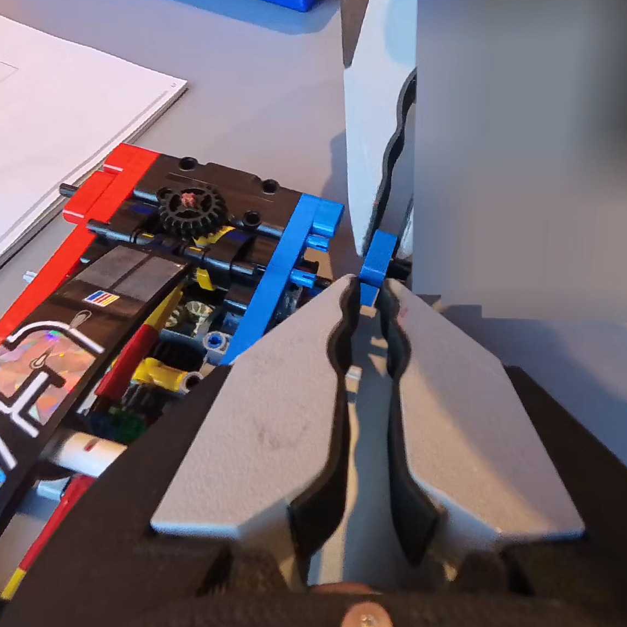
Operator: Depth of the partly built car model located at 199,254 from the viewer (centimetres)?
Robot: The camera sees the partly built car model located at 199,254 at a depth of 14.6 cm.
Operator: So how far away from us is the spot at 26,156 in this picture (centimetres)?
Robot: Relative to the camera, the spot at 26,156 sits at a depth of 24.0 cm.
Operator: Compare the depth of the spot at 289,266 and the spot at 440,526. Which is farther?
Robot: Of the pair the spot at 289,266 and the spot at 440,526, the one farther out is the spot at 289,266.
Operator: Compute the depth of the spot at 321,519 in camera coordinates. Report lengths in centimetres.
Robot: Along the camera's viewing axis, the spot at 321,519 is 7.2 cm out.
Operator: What's the extra depth of the spot at 22,189 beyond the spot at 116,210 (centimetres)?
Robot: Subtracting the depth of the spot at 116,210 from that of the spot at 22,189 gives 6.8 cm.
Operator: how far is the spot at 440,526 from the partly built car model located at 199,254 in real life
Report lengths in centimetres.
Robot: The spot at 440,526 lies at a distance from the partly built car model located at 199,254 of about 11.0 cm.
Operator: distance from the spot at 251,34 to the spot at 289,266 (centimetres)?
Robot: Straight-line distance, the spot at 251,34 to the spot at 289,266: 23.0 cm.
